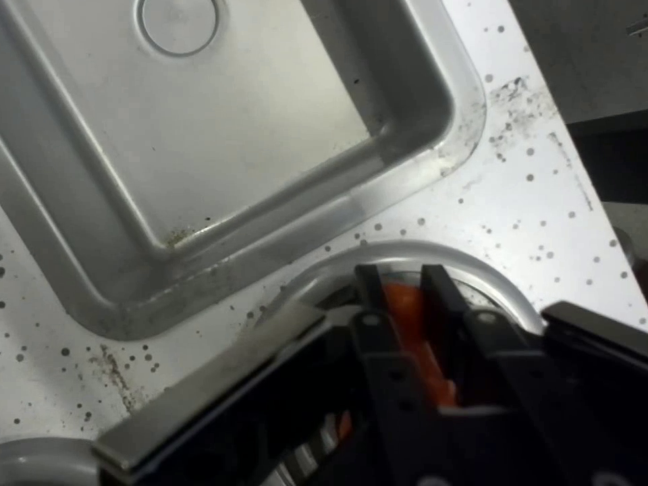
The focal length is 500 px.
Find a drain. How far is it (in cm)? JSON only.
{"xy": [177, 22], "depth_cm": 25.8}
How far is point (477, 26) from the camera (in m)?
0.20
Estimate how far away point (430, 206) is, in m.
0.20
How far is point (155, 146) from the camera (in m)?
0.26
